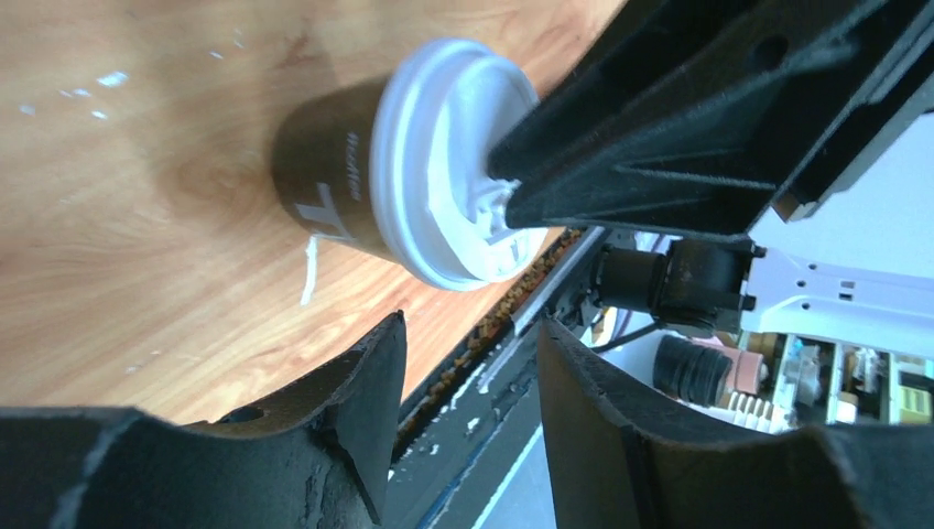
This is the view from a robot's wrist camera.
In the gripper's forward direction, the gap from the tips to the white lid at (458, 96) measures 52 mm.
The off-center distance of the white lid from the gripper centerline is 4 mm left.
